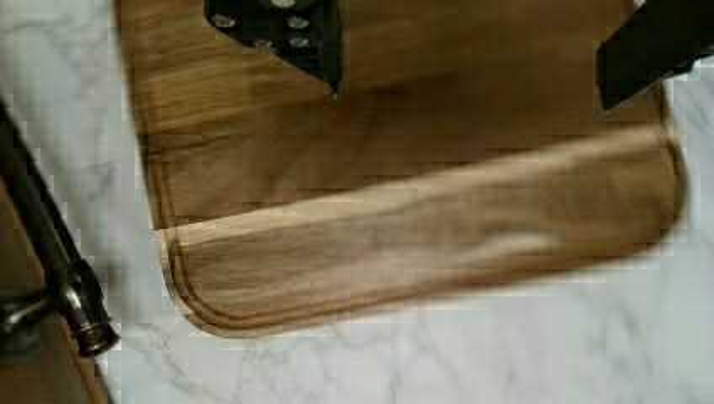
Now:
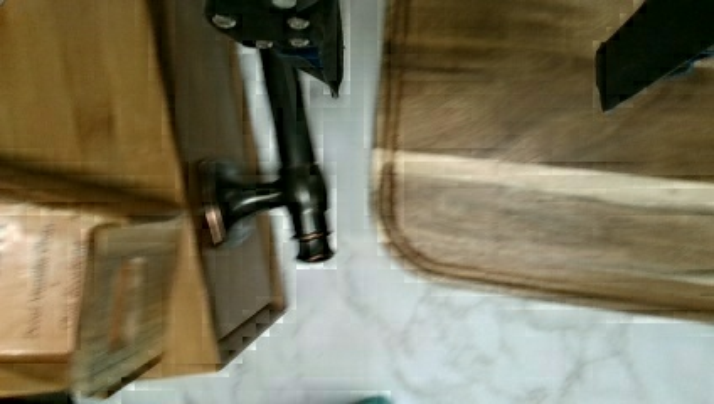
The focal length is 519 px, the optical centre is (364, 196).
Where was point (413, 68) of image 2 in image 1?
[170, 149]
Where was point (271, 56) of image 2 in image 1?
[8, 174]
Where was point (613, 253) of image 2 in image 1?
[388, 258]
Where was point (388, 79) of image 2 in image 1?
[150, 166]
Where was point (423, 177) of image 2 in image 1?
[206, 243]
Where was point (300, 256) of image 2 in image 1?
[80, 350]
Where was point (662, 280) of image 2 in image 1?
[435, 268]
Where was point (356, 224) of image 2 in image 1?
[161, 306]
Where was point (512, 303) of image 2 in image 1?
[324, 332]
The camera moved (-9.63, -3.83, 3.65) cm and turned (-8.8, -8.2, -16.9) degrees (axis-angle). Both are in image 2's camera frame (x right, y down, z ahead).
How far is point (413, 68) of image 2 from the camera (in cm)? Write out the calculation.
Same point in image 1: (170, 149)
Lens distortion: small
Corrected for the turn = (170, 149) rotated by (8.8, 8.2, 16.9) degrees = (278, 27)
Shift in x = 278 - 413 = -135 px
Pixels from centre = 278 - 364 = -86 px
Depth = (focal length · move right - pixels from centre · move ahead) / shift = (519 · (-9.63) - (-86) · 3.65) / (-135) = (-4997.97 - (-313.9)) / (-135) = -4684.07 / (-135) = 34.7 cm
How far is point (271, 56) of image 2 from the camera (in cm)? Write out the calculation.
Same point in image 1: (8, 174)
Lens distortion: small
Corrected for the turn = (8, 174) rotated by (8.8, 8.2, 16.9) degrees = (129, 11)
Shift in x = 129 - 271 = -142 px
Pixels from centre = 129 - 364 = -235 px
Depth = (focal length · move right - pixels from centre · move ahead) / shift = (519 · (-9.63) - (-235) · 3.65) / (-142) = (-4997.97 - (-857.75)) / (-142) = -4140.22 / (-142) = 29.2 cm
